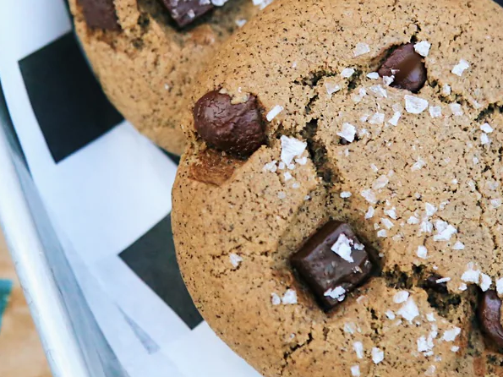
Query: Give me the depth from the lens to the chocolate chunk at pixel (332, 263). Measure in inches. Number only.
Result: 10.2
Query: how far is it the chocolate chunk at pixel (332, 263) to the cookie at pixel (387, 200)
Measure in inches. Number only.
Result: 0.6
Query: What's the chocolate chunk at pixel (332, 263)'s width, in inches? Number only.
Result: 0.6
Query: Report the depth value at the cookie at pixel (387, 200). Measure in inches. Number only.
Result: 10.5
